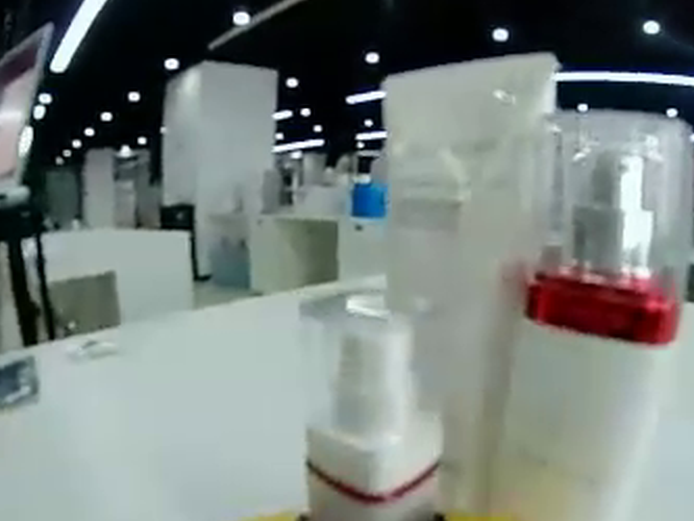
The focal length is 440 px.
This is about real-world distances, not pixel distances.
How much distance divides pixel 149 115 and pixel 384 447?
237.66 inches

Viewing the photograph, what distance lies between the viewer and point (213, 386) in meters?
0.331

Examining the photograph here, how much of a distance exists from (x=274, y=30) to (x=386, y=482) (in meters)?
4.858

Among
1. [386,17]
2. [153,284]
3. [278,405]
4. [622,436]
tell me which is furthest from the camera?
[386,17]

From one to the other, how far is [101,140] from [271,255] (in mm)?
3276

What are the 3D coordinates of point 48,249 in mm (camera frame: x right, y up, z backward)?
(-1306, 98, -1596)

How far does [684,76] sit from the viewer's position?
3.240 meters

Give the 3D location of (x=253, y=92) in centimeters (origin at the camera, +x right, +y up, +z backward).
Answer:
(-107.4, 193.9, -467.0)

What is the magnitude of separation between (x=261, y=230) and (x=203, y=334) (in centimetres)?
340.5

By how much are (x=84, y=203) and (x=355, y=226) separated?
3854 millimetres

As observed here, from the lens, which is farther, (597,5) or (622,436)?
(597,5)

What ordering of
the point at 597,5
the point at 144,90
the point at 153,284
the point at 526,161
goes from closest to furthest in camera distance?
1. the point at 526,161
2. the point at 153,284
3. the point at 597,5
4. the point at 144,90

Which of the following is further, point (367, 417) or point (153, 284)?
point (153, 284)

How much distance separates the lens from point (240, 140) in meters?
4.602

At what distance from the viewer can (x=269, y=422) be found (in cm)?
27.4

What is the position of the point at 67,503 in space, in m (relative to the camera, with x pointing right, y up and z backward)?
(-0.151, -0.120, -0.169)

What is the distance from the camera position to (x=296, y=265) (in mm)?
3866

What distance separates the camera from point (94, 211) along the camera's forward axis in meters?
4.827

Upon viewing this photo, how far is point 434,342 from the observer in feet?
0.379

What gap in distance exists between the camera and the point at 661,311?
0.235 ft

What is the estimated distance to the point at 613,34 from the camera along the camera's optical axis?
126.80 inches

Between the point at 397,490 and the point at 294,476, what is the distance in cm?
14.4

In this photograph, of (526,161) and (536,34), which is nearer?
(526,161)
